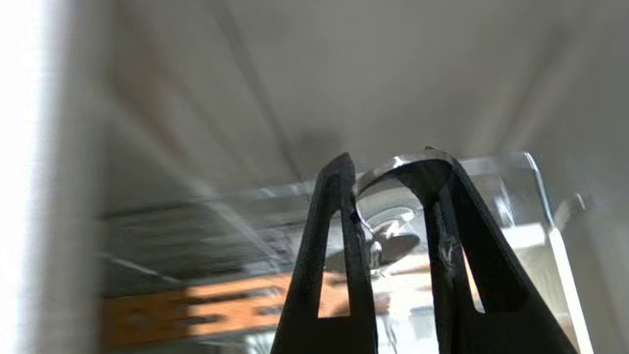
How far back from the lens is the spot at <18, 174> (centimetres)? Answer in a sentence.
It's about 21.6 cm away.

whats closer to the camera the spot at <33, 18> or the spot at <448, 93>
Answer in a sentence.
That's the spot at <33, 18>.

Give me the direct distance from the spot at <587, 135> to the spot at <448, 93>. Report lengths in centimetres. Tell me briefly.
Approximately 16.0 cm.

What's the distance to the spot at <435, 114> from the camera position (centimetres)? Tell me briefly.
Maybe 58.7 cm.

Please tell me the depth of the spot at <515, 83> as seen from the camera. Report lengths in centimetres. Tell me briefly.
About 53.1 cm from the camera.

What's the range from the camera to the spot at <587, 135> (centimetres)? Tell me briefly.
About 44.2 cm.

